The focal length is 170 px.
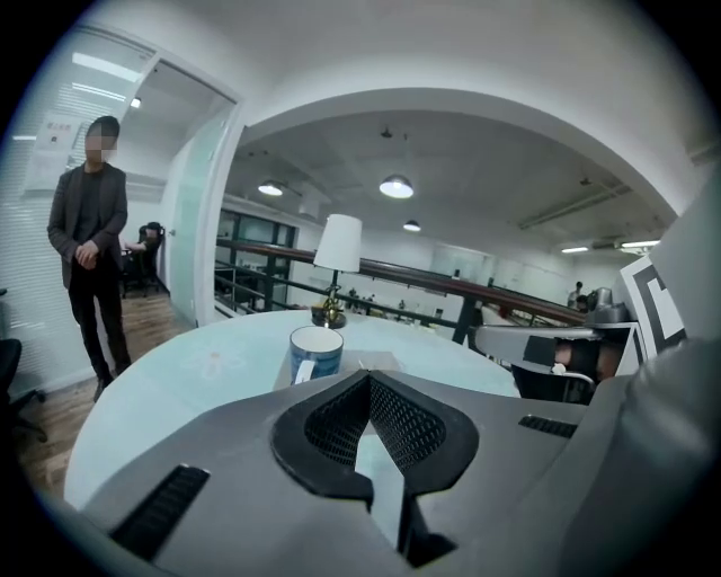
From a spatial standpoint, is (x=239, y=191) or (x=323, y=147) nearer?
(x=323, y=147)

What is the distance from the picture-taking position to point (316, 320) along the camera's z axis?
0.562 metres

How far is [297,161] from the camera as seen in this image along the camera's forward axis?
3154 millimetres

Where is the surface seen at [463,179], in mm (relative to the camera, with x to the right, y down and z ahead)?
(2058, -2276, 2933)

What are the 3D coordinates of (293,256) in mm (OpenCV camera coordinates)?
(-470, -209, 1062)

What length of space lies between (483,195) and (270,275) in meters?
4.560

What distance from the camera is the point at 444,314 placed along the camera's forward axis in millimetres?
4522

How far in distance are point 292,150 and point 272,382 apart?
424.1 cm

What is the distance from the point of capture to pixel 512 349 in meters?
0.089

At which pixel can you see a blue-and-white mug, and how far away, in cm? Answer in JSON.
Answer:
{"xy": [317, 354], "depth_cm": 19.9}

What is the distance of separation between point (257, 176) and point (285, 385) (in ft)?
16.397

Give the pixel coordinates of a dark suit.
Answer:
[110, 203]

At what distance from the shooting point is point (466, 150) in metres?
2.108

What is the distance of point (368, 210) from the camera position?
5106 millimetres

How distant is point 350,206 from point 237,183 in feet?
10.880

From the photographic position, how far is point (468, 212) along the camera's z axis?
4173mm

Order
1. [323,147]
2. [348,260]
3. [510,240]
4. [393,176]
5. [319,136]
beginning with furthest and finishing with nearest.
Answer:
[510,240]
[323,147]
[319,136]
[393,176]
[348,260]

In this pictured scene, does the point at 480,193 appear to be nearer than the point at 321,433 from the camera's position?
No

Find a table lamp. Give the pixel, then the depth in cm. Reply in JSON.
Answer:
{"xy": [337, 262], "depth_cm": 51.2}

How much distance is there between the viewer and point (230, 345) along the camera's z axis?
34.1cm
